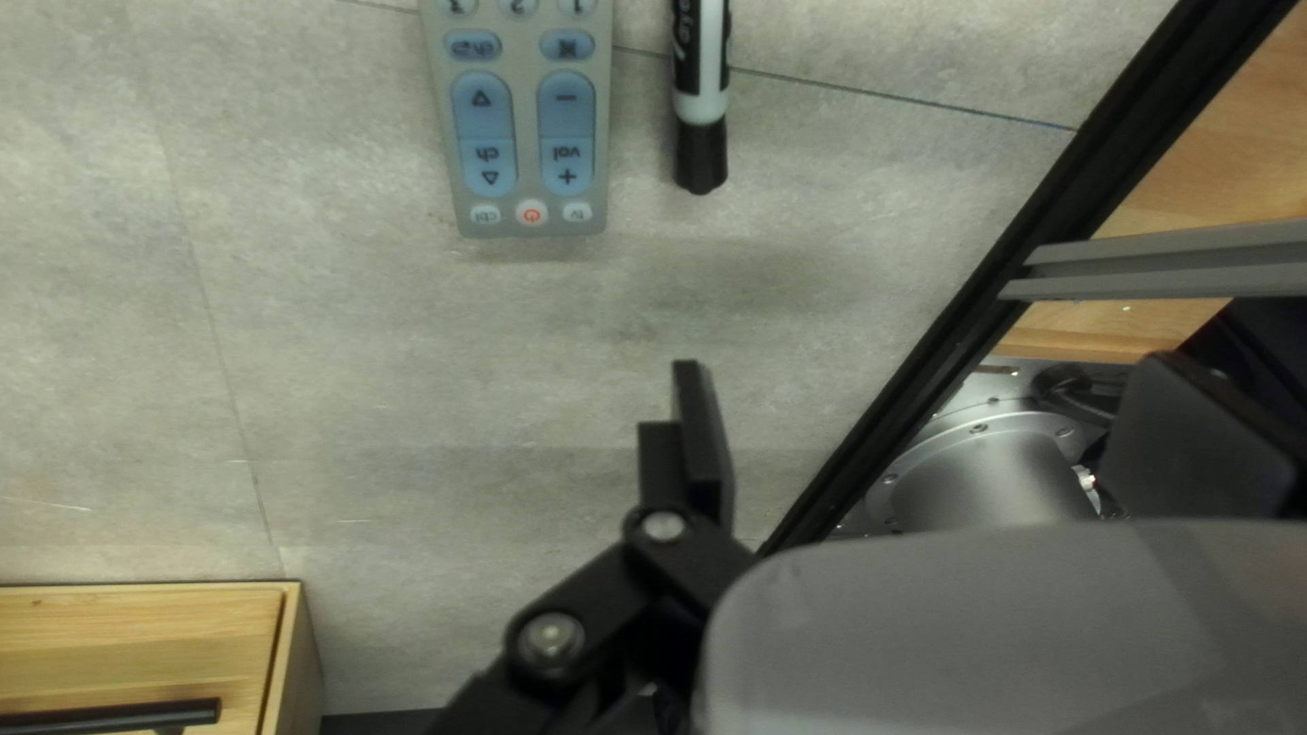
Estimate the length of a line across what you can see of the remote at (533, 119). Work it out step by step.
True span ≈ 4.6 cm
Opposite edges: (440, 119), (608, 119)
Span in pixels = 608 - 440 = 168 px
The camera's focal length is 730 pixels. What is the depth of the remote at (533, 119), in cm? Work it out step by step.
Depth = focal length · true span / span in pixels = 730 · 4.6 / 168 = 20.0 cm
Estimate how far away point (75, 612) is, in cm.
39.7
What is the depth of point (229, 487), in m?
0.356
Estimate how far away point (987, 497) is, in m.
0.372
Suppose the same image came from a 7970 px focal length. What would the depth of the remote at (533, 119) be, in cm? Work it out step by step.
Depth = focal length · true span / span in pixels = 7970 · 4.6 / 168 = 218.2 cm
